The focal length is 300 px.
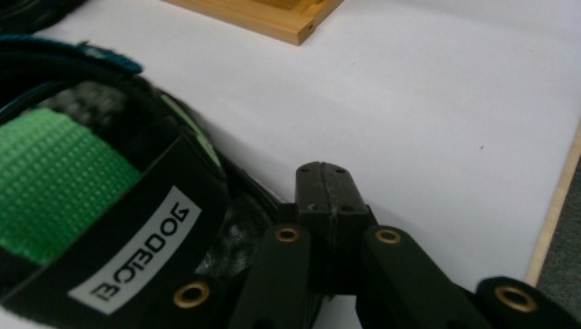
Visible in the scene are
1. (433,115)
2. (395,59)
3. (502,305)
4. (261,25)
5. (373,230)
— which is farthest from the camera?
(261,25)

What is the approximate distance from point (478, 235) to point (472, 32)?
0.134m

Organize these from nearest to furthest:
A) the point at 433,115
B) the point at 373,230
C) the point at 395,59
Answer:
the point at 373,230, the point at 433,115, the point at 395,59

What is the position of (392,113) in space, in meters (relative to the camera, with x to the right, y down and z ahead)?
(0.057, -0.028, 0.165)

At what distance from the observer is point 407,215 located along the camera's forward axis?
5.28 inches

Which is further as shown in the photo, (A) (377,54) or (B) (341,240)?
(A) (377,54)

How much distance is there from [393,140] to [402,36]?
85 mm

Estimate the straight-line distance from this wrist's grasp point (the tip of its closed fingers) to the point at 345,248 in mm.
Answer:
40

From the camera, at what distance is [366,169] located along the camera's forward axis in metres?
0.150

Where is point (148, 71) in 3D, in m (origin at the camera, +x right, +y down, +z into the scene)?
(-0.104, -0.068, 0.218)

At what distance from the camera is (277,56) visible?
205mm

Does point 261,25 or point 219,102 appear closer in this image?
point 219,102

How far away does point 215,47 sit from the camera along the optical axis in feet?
0.725

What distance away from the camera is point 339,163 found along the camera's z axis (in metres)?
0.154

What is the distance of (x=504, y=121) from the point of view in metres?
0.151

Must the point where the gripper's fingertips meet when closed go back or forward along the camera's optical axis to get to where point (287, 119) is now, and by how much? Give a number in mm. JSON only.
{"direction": "forward", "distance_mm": 62}

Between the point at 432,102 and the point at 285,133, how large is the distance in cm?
8.3

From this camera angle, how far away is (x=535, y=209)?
126 mm

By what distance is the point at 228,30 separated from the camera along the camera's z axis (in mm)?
229

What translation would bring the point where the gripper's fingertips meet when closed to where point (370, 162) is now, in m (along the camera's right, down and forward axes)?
(0.032, -0.007, 0.039)

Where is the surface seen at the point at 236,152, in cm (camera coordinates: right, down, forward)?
(-3.0, -0.6, 16.8)

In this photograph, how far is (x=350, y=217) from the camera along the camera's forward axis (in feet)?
0.245

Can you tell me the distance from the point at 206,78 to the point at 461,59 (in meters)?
0.162

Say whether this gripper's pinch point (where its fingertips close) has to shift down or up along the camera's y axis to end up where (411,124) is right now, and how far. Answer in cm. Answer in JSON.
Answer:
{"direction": "up", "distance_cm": 2.8}

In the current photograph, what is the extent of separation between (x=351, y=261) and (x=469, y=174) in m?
0.095

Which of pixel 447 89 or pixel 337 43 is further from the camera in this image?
pixel 337 43

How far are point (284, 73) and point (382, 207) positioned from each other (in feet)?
0.356
